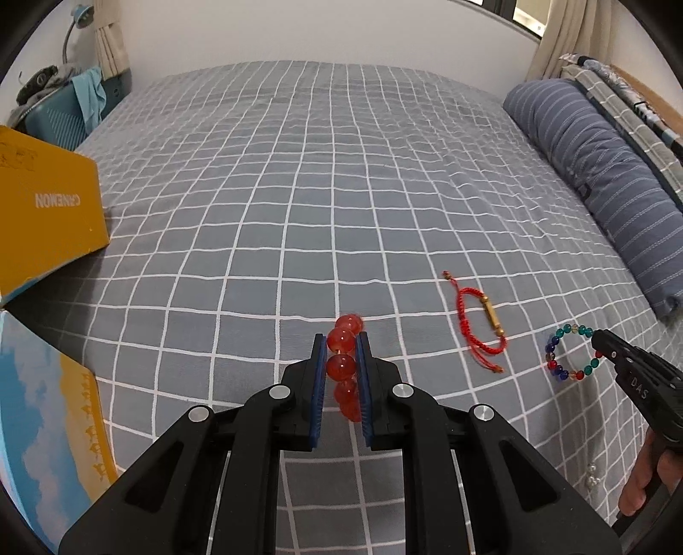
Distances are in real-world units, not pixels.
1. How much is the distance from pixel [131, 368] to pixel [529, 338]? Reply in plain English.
About 373 mm apart.
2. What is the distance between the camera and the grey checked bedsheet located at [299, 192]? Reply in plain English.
Depth: 316 mm.
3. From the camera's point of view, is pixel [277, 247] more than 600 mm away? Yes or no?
no
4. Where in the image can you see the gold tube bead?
[491, 312]
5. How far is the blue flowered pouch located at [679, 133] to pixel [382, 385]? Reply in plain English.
I don't see any blue flowered pouch in this image.
